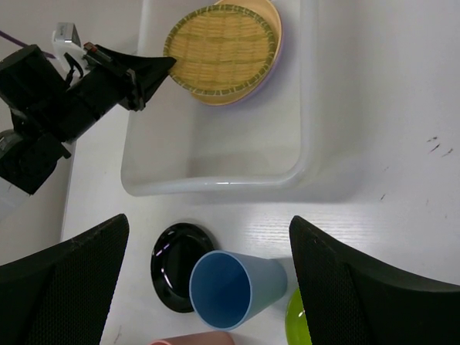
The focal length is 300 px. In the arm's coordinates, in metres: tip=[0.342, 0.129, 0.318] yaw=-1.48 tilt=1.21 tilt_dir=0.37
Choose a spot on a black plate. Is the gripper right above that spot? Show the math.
Black plate: pixel (183, 243)
Going straight down, the gripper lands at: (355, 246)
Offset right in the image ~ -0.279 m
Offset up in the image ~ 0.009 m
Image right, in the arm's axes = (cos(yaw), sin(yaw)) = (cos(-1.48), sin(-1.48)) = (0.091, -0.996)
Image up, in the arm's axes = (-sin(yaw), cos(yaw)) = (0.996, 0.091)
Move = offset right * image right + offset up * image up = -0.279 * (0.091, -0.996) + 0.009 * (0.996, 0.091) = (-0.016, 0.279) m
Goal = tip + move = (0.342, 0.129) + (-0.016, 0.279) = (0.326, 0.408) m
Distance to move = sqrt((-0.016)**2 + 0.279**2) = 0.279 m
Lined up (within 0.02 m)? 0.279 >= 0.02, so no
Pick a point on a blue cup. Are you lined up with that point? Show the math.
Blue cup: pixel (232, 285)
Going straight down, the gripper lands at: (355, 246)
Offset right in the image ~ -0.152 m
Offset up in the image ~ -0.052 m
Image right, in the arm's axes = (cos(yaw), sin(yaw)) = (cos(-1.48), sin(-1.48)) = (0.091, -0.996)
Image up, in the arm's axes = (-sin(yaw), cos(yaw)) = (0.996, 0.091)
Move = offset right * image right + offset up * image up = -0.152 * (0.091, -0.996) + (-0.052) * (0.996, 0.091) = (-0.066, 0.147) m
Goal = tip + move = (0.342, 0.129) + (-0.066, 0.147) = (0.276, 0.276) m
Distance to move = sqrt((-0.066)**2 + 0.147**2) = 0.161 m
Lined up (within 0.02 m)? 0.161 >= 0.02, so no
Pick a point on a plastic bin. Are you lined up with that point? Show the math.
Plastic bin: pixel (187, 146)
Going straight down, the gripper lands at: (355, 246)
Offset right in the image ~ -0.274 m
Offset up in the image ~ 0.190 m
Image right, in the arm's axes = (cos(yaw), sin(yaw)) = (cos(-1.48), sin(-1.48)) = (0.091, -0.996)
Image up, in the arm's axes = (-sin(yaw), cos(yaw)) = (0.996, 0.091)
Move = offset right * image right + offset up * image up = -0.274 * (0.091, -0.996) + 0.190 * (0.996, 0.091) = (0.164, 0.290) m
Goal = tip + move = (0.342, 0.129) + (0.164, 0.290) = (0.506, 0.419) m
Distance to move = sqrt(0.164**2 + 0.290**2) = 0.333 m
Lined up (within 0.02 m)? 0.333 >= 0.02, so no
